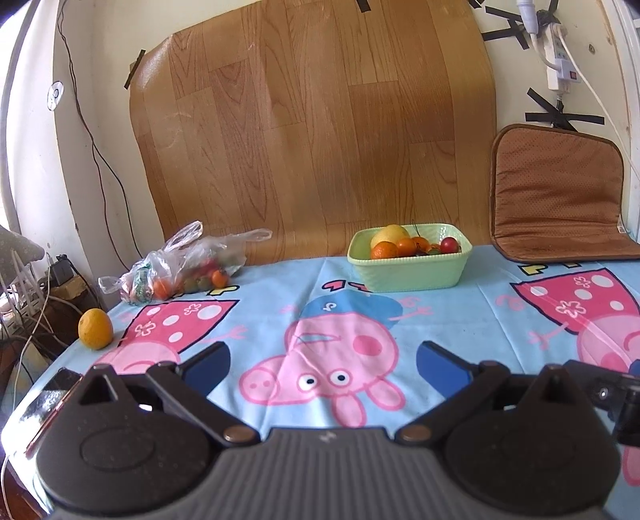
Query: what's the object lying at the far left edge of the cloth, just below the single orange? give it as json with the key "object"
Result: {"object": "smartphone"}
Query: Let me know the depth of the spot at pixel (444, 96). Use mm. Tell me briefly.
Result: Roughly 425 mm from the viewpoint.
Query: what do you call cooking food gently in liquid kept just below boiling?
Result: simmering
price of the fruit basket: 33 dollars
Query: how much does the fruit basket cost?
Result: the fruit basket costs 33 dollars.
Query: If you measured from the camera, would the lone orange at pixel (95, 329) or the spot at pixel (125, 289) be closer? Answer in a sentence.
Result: It's the lone orange at pixel (95, 329).
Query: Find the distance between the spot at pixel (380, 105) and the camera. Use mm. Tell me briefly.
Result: Estimated at 458 mm.
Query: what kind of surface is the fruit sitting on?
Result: it's on a flat surface covered with a light blue cloth that has pink cartoon pigs on it.
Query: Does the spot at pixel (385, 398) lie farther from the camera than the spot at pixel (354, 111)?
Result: no
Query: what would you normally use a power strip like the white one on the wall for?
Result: it's used to plug in electrical devices and give them power.
